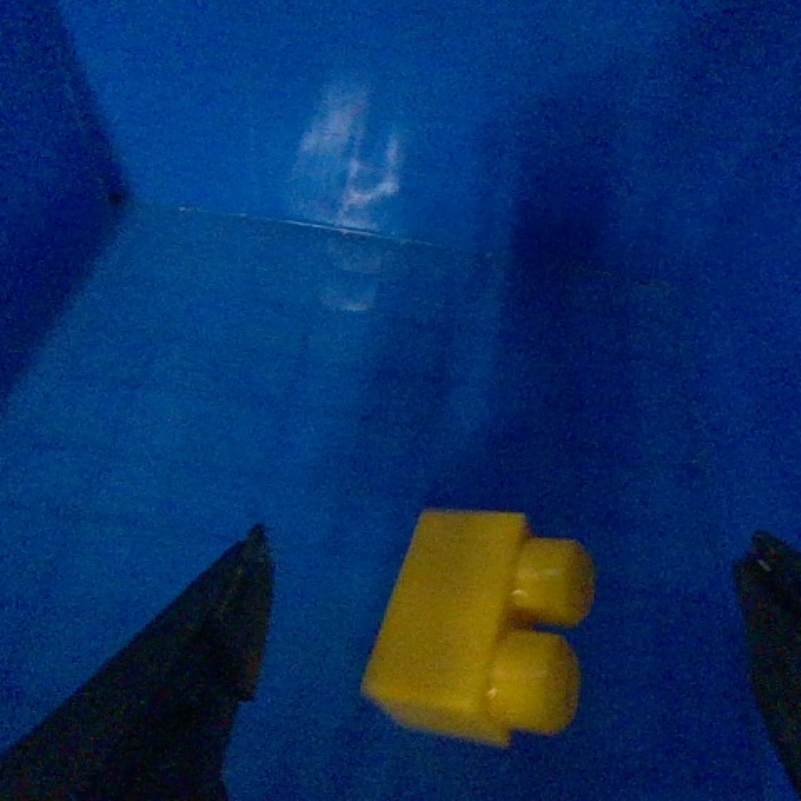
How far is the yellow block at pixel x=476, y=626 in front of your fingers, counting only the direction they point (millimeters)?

57 mm.

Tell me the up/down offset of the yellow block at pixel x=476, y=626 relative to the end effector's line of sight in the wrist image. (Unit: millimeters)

Down 76 mm.

